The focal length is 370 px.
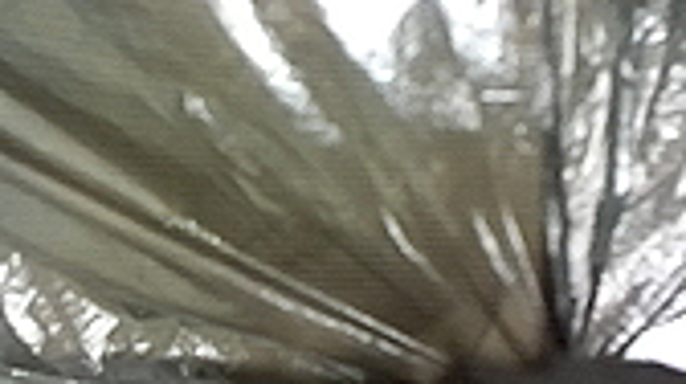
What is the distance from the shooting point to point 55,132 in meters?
0.130

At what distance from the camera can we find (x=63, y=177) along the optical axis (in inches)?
5.37

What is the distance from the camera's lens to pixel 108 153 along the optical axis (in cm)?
13.6

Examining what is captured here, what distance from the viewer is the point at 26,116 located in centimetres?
15.0
